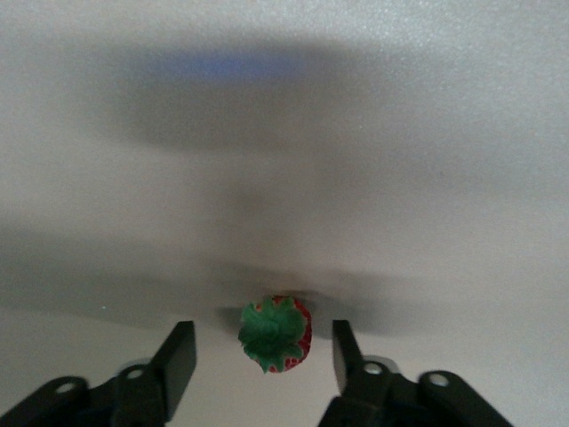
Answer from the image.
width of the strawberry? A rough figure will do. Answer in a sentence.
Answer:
The strawberry is roughly 31 mm across.
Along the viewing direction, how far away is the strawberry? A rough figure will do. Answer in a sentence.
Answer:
From the viewpoint of this photo, the strawberry is 146 mm away.
